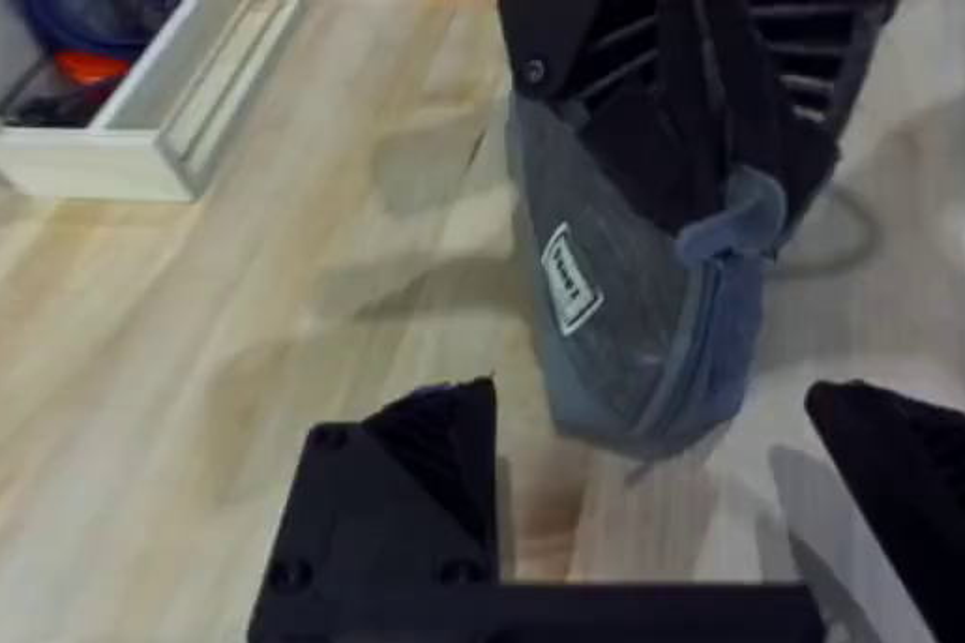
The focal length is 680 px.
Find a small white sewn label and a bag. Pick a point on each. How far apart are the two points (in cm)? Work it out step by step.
Small white sewn label: at (576, 299), depth ≈ 22.6 cm
Bag: at (684, 94), depth ≈ 15.6 cm
Gap in the image plane ≈ 4.5 cm
Depth gap = 22.6 - 15.6 = 7.0 cm
Total distance = sqrt(gap in the image plane^2 + depth gap^2) = sqrt(4.5^2 + 7.0^2) = 8.3 cm
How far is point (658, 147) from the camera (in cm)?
16.0
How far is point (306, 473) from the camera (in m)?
0.144
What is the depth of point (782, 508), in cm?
23.7
